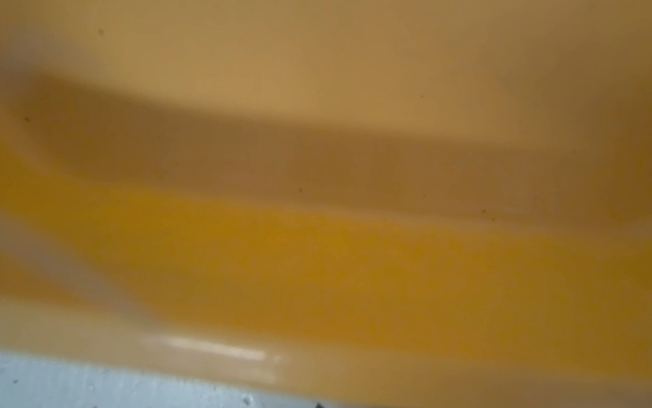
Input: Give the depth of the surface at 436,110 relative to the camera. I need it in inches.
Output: 3.3 inches
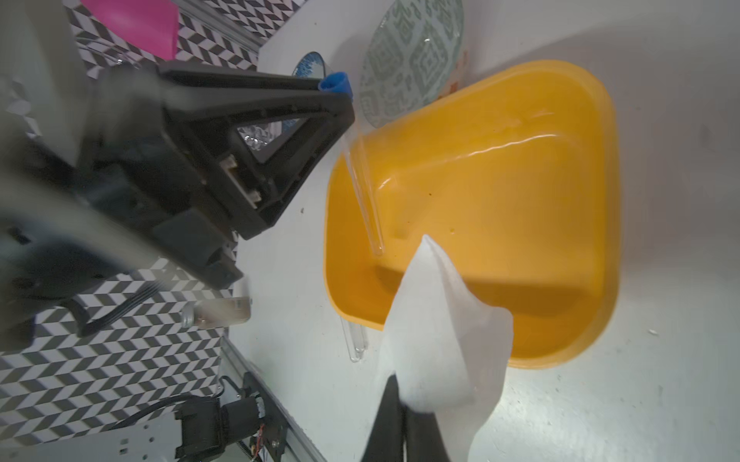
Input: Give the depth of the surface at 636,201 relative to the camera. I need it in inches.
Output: 6.2 inches
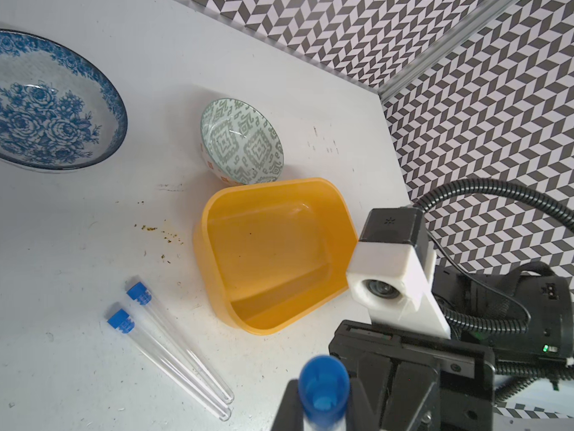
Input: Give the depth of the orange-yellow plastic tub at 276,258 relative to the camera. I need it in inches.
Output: 17.2 inches
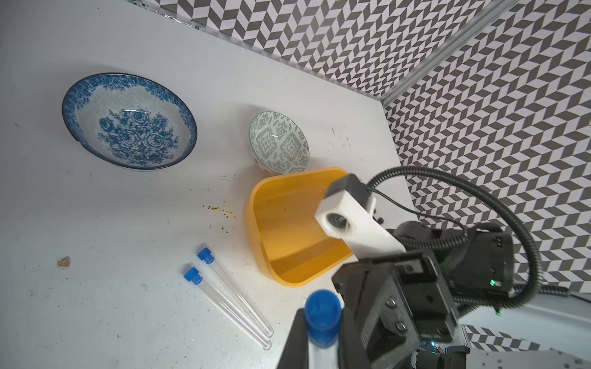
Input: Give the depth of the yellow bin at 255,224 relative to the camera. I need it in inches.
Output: 11.7 inches
